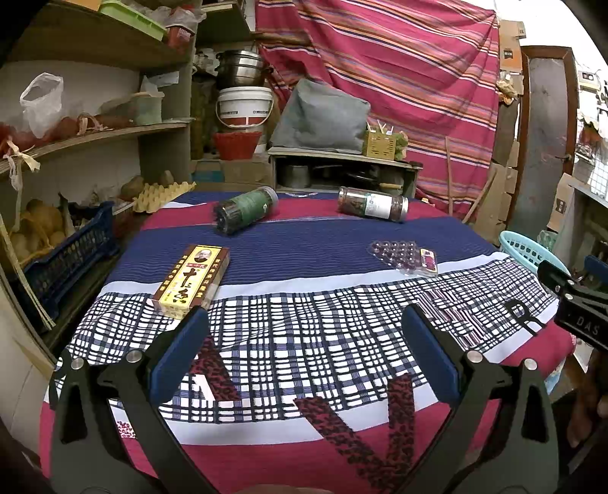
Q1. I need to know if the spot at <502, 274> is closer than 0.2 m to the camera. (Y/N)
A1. N

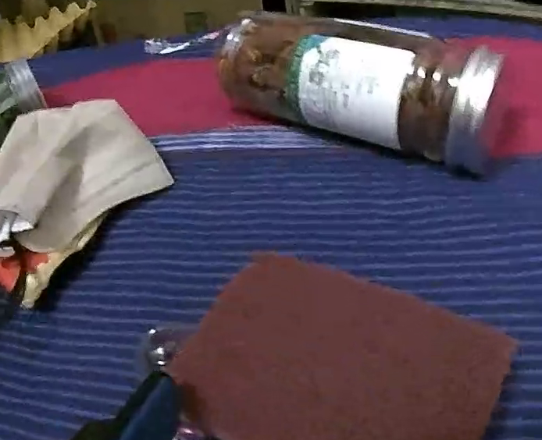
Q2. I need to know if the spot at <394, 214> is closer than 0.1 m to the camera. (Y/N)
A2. N

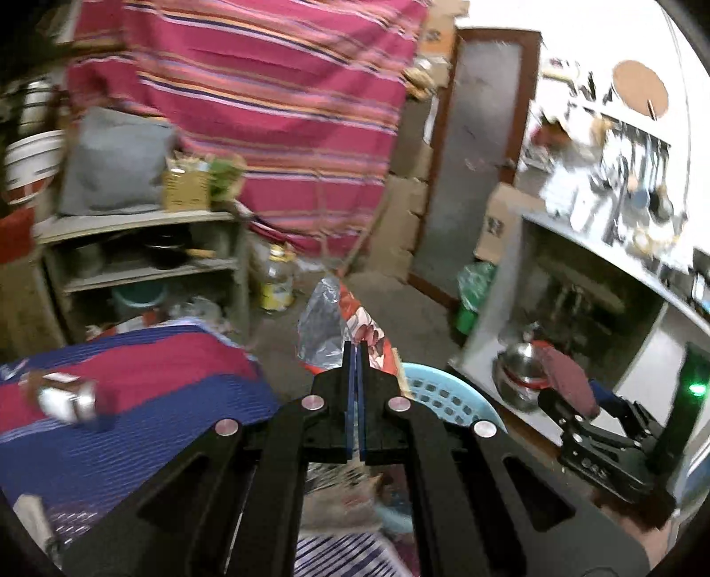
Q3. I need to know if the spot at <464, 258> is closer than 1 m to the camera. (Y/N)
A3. N

